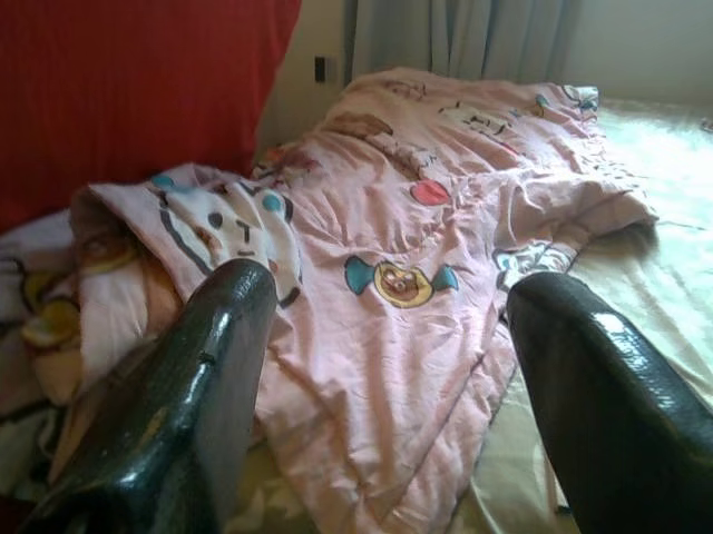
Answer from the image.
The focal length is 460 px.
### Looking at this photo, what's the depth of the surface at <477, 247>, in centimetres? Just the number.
61.5

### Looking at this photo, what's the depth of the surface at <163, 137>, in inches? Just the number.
23.7

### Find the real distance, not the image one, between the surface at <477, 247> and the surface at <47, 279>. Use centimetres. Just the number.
49.8

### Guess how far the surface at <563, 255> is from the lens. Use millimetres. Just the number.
645

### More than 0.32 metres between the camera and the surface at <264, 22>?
yes

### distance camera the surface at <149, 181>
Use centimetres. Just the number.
59.5

